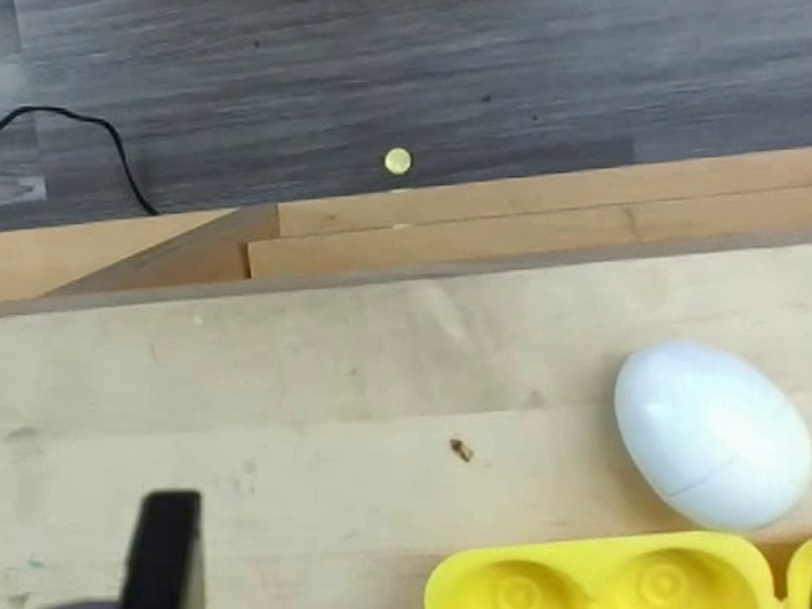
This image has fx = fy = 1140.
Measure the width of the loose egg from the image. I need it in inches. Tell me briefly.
The loose egg has a width of 2.4 inches.
